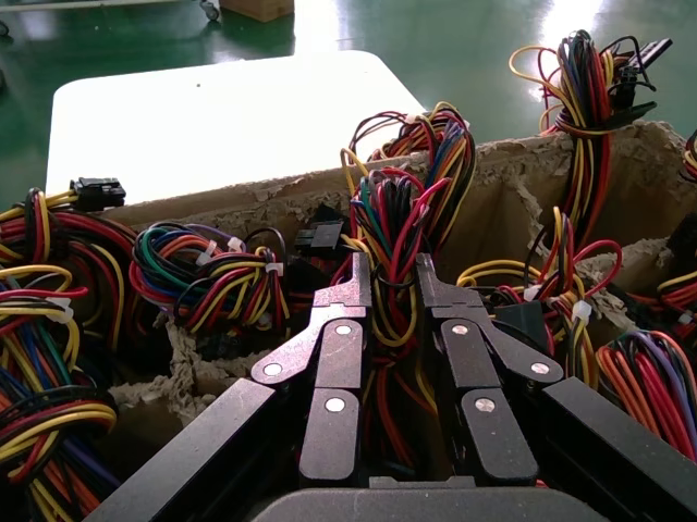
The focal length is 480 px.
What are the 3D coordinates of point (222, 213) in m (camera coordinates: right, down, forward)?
(-0.058, -0.022, 0.220)

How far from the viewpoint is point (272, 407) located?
93 mm

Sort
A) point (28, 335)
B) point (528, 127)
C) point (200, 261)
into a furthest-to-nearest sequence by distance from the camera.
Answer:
point (528, 127)
point (200, 261)
point (28, 335)

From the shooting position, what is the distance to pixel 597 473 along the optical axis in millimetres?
83

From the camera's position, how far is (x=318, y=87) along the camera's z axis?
2.715 ft

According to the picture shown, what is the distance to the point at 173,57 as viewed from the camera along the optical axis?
90.84 inches

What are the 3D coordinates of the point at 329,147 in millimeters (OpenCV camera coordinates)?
(-27, -167, 701)

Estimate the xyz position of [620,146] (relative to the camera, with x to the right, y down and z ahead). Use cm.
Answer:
(16.0, -6.8, 27.5)

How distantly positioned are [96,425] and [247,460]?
9.3 cm

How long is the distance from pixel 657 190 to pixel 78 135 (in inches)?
28.77

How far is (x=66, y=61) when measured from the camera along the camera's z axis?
2224 millimetres

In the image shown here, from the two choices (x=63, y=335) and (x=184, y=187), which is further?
(x=184, y=187)

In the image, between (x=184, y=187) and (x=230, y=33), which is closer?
(x=184, y=187)

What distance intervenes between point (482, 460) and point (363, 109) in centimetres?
75.7

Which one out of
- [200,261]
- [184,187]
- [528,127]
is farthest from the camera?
[528,127]

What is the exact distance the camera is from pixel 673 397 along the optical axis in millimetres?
136

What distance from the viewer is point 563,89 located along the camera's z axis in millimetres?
266

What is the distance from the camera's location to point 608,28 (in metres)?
2.738

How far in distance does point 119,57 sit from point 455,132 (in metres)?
2.519

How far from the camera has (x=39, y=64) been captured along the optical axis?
218.7 cm

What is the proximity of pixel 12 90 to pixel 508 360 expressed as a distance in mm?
2529

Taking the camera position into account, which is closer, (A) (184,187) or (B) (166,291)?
(B) (166,291)

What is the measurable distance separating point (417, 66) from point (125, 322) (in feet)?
7.823
